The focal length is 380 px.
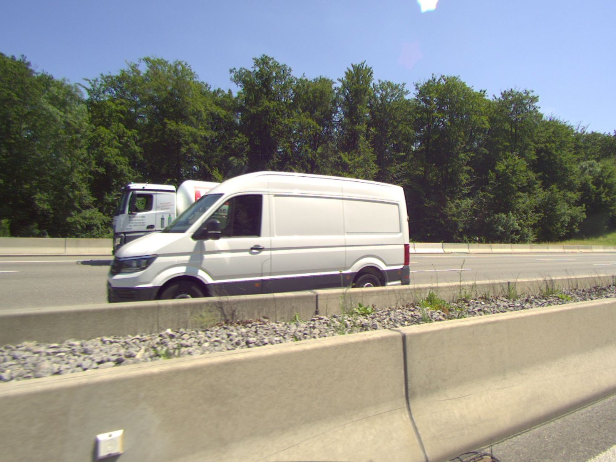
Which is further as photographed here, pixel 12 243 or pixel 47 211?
pixel 47 211

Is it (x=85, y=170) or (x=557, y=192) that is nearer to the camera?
(x=85, y=170)

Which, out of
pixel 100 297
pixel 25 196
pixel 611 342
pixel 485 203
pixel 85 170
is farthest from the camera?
pixel 485 203

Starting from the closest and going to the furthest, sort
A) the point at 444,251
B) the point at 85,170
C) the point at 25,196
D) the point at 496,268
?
1. the point at 444,251
2. the point at 496,268
3. the point at 85,170
4. the point at 25,196

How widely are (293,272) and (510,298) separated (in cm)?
351

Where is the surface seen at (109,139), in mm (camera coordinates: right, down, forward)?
(-22732, -10152, 43944)

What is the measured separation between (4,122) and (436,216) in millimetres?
47328

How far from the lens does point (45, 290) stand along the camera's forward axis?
27.5 feet

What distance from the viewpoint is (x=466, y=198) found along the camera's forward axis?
64.6 meters

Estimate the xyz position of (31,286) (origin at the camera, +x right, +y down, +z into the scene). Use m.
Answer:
(-6.26, 1.21, 8.65)

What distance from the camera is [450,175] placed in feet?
219

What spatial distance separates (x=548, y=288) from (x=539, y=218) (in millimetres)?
70920

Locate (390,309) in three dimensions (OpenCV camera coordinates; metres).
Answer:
(0.92, 0.84, 4.19)

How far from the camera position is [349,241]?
24.4 ft

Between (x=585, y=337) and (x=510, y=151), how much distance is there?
228ft

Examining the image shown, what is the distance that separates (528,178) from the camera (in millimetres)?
70225

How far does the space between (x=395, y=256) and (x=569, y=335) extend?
174 inches

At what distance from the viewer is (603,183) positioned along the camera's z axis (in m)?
72.4

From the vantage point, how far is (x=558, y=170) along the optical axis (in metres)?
72.1

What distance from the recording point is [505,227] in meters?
58.1

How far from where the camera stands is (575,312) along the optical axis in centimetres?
381

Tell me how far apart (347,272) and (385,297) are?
270cm

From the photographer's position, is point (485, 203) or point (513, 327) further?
point (485, 203)
